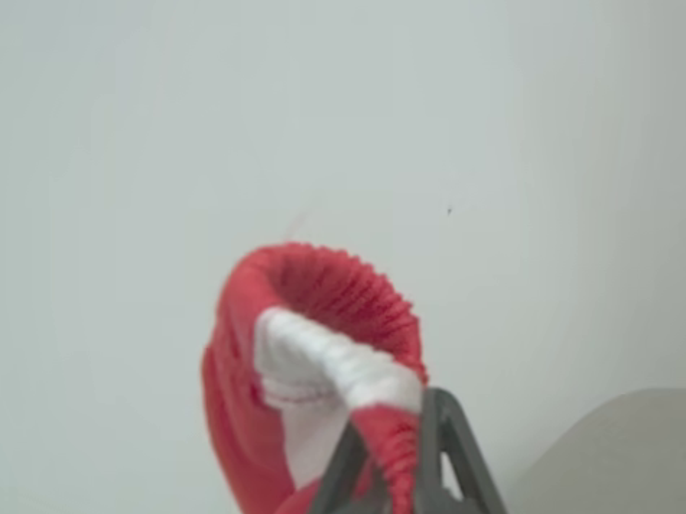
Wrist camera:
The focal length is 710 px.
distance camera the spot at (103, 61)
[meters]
0.495 m.
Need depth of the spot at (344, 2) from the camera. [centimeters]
60.5 cm.
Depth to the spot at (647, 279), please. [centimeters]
83.2 cm.
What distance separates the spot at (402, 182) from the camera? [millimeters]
629 mm.
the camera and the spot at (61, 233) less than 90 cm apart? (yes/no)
Yes.
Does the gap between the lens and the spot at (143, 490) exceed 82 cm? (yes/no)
No.
